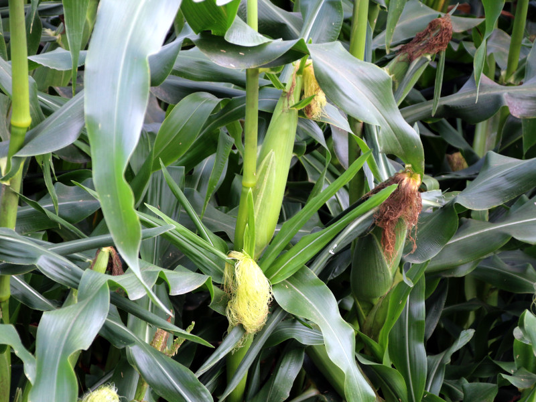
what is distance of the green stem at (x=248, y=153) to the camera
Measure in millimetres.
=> 1013 millimetres
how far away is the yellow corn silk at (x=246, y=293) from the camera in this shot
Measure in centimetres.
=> 101.4 centimetres
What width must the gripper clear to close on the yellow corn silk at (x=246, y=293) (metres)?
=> 0.058 metres
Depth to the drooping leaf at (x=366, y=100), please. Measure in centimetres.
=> 94.2 centimetres
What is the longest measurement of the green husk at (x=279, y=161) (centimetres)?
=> 25.8 centimetres
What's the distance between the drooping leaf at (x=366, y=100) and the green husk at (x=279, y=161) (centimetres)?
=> 16.1 centimetres
